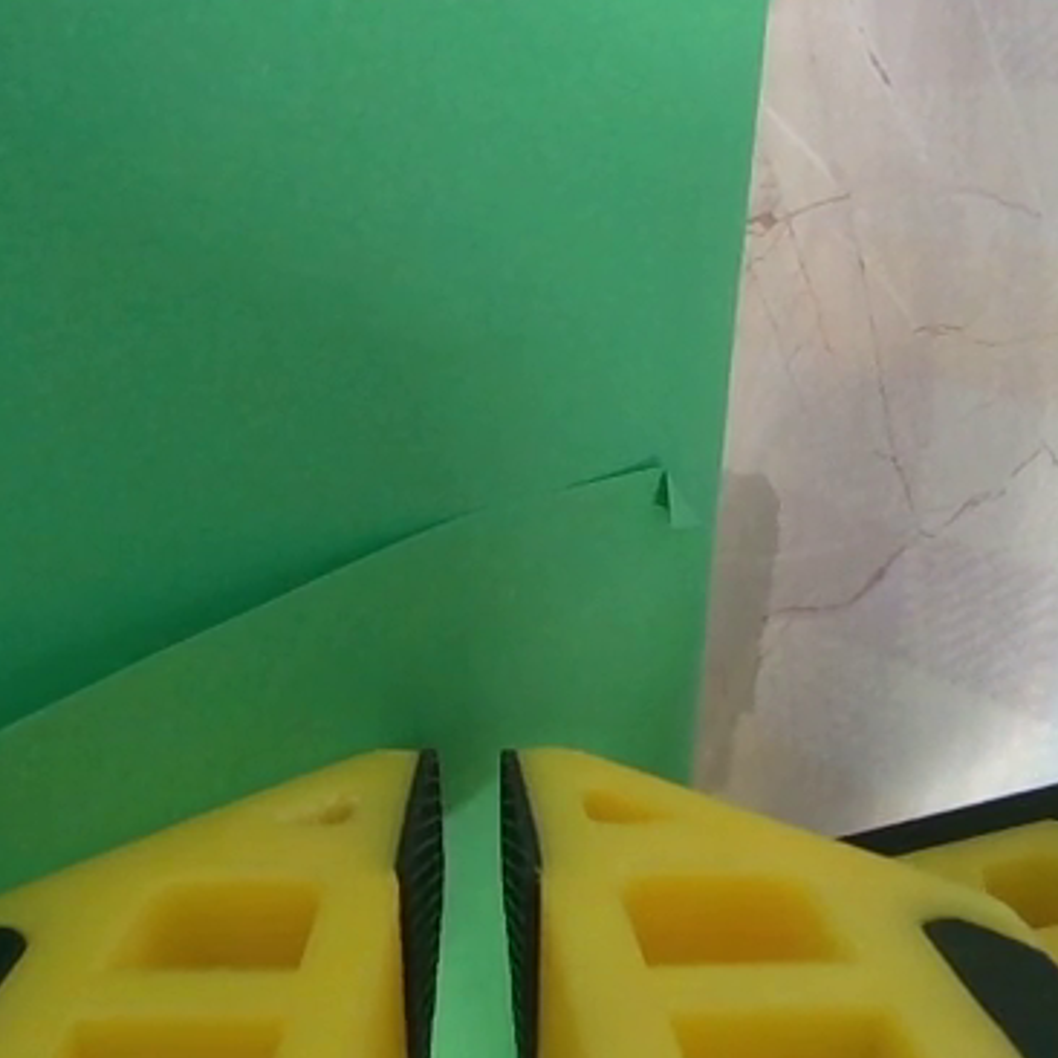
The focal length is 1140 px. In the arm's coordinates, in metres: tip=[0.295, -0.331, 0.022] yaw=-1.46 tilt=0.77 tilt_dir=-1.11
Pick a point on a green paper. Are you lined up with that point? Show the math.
Green paper: pixel (536, 620)
Where the gripper would land if lowered straight down: (453, 797)
Error right in the picture ≈ 0.009 m
Error up in the picture ≈ 0.014 m
Picture right, in the arm's axes = (cos(yaw), sin(yaw)) = (cos(-1.46), sin(-1.46)) = (0.111, -0.994)
Picture up, in the arm's axes = (-sin(yaw), cos(yaw)) = (0.994, 0.111)
Move = error right × picture right + error up × picture up = 0.009 × (0.111, -0.994) + 0.014 × (0.994, 0.111) = (0.015, -0.007) m
New position = tip + move = (0.295, -0.331) + (0.015, -0.007) = (0.310, -0.338) m
Length of the move = √(0.015² + (-0.007)²) = 0.017 m
Lined up (within 0.02 m)? 0.017 < 0.02, so yes
